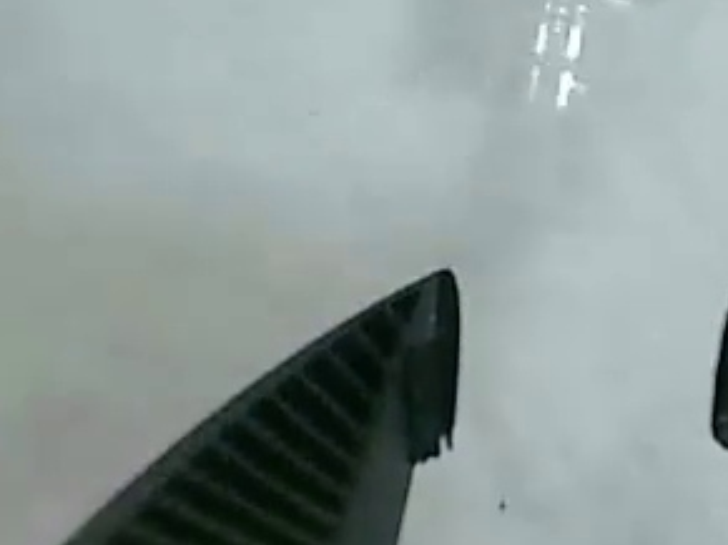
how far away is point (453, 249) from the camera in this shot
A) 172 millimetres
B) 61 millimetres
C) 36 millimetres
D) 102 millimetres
A

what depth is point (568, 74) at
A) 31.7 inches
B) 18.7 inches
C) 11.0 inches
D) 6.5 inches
D

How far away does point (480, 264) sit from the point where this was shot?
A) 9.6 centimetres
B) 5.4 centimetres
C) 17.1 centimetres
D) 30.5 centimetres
C

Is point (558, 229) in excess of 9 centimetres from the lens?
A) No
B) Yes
B

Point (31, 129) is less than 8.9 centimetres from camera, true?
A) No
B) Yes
A

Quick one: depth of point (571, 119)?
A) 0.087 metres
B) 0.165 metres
B

